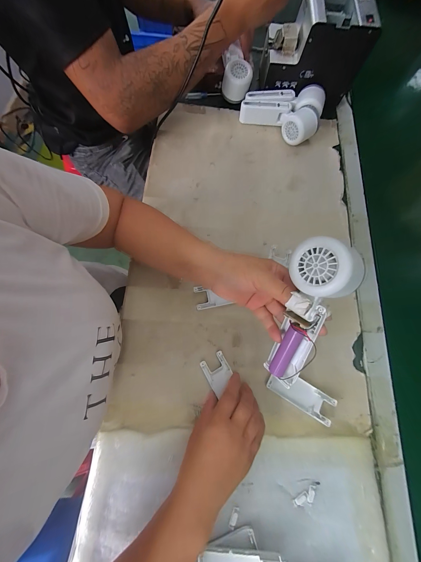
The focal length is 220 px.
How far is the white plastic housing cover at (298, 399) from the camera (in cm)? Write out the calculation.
Edges: (267, 381), (331, 422)
Real size ~ 11.5 cm
Size in the image = sqrt((331 - 267)**2 + (422 - 381)**2) = 76 px
Depth = focal length * real size / size in the image = 220 * 11.5 / 76 = 33.3 cm
